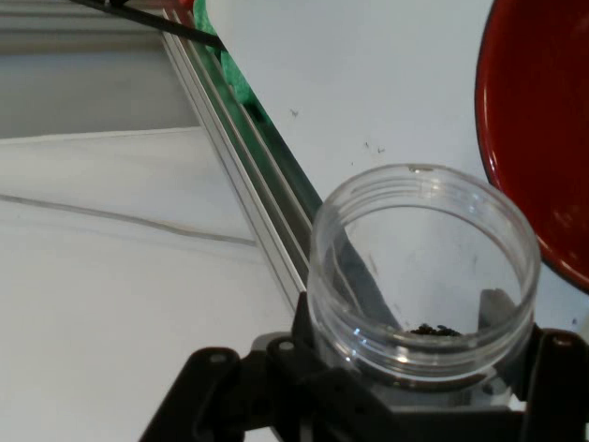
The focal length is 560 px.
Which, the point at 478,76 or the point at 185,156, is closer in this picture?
the point at 478,76

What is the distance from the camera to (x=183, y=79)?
0.961 metres

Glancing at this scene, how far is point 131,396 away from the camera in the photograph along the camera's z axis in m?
0.580

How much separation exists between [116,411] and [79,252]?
0.219 m

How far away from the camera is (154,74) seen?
40.02 inches

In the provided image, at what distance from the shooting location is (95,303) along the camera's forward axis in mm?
650

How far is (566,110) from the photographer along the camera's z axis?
9.97 inches

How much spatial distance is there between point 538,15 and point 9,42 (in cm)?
95.0

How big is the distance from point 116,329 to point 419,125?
416 mm

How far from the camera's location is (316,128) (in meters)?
0.527

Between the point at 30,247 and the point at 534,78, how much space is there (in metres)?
0.615

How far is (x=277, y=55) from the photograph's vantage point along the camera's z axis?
582 mm

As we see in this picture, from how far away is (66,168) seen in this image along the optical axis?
798 millimetres

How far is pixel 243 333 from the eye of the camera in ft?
2.158

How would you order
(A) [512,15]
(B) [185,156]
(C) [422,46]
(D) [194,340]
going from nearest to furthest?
1. (A) [512,15]
2. (C) [422,46]
3. (D) [194,340]
4. (B) [185,156]

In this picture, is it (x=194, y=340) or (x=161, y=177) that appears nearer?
(x=194, y=340)

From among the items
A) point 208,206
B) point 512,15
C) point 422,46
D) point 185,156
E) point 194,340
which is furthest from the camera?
point 185,156

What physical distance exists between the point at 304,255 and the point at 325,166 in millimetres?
155

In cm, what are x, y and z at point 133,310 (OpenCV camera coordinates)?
(-18.5, 10.3, 65.5)

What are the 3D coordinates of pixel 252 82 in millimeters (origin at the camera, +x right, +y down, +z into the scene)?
(-48, -159, 653)

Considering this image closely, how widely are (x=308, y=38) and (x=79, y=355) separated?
39.9 centimetres

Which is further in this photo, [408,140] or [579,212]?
[408,140]

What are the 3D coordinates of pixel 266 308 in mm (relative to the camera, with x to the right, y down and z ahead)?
(-34, 107, 690)
